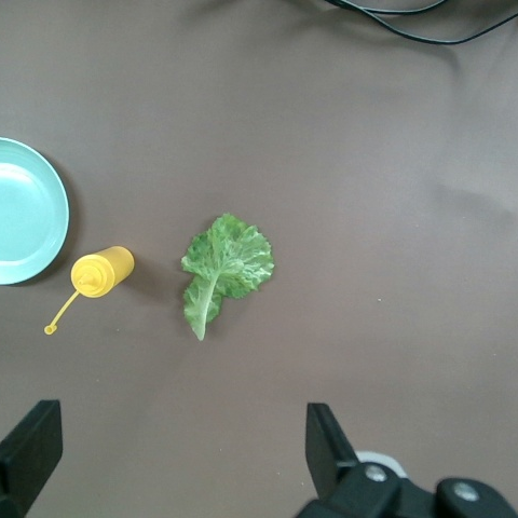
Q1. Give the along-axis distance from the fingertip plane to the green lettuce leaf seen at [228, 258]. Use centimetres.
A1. 41.7 cm.

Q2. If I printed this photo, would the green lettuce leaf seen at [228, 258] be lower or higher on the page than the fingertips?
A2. Higher.

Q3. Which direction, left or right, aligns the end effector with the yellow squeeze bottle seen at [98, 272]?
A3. Left.

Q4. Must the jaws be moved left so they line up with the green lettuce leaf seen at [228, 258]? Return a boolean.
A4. False

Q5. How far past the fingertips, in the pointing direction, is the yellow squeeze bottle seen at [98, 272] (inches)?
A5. 11.3 in.

